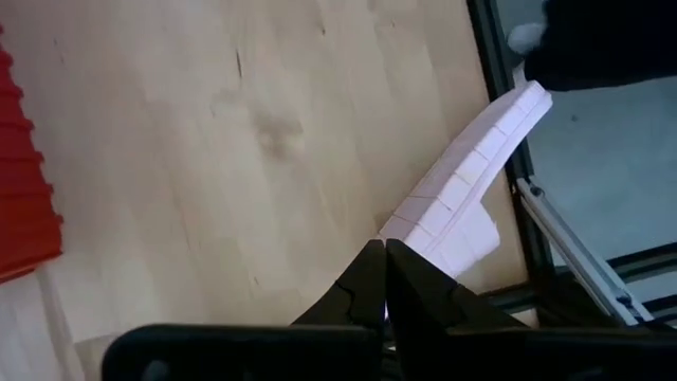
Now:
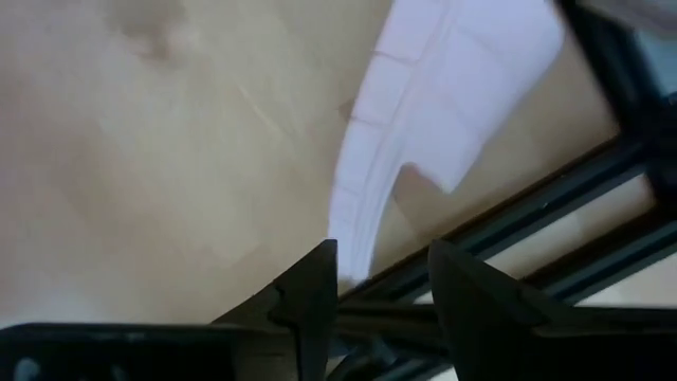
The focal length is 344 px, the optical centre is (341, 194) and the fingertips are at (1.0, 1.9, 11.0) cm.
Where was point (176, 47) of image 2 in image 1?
[289, 148]
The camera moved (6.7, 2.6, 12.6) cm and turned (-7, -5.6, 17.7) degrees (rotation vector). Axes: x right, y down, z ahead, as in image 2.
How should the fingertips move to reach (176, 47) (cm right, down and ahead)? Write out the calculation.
Match in image 1: (289, 148)
Lens distortion: small
With the camera's turn undone = (289, 148) rotated by (7, 5.6, -17.7) degrees = (304, 119)
Parallax in x = 304 - 176 = 128 px
Pixels from centre = 304 - 341 = -37 px
Depth = (focal length * move right - pixels from centre * move ahead) / parallax = (344 * 6.7 - (-37) * 12.6) / 128 = (2304.8 - (-466.2)) / 128 = 2771 / 128 = 21.6 cm
Right of the camera ~ -10.5 cm
Down from the camera ~ -9.3 cm
From the fingertips = (right, down, depth) - fingertips = (-10.5, -9.3, 21.6) - (1.0, 1.9, 11.0) = (-11.5, -11.2, 10.6) cm
Between the fingers? no
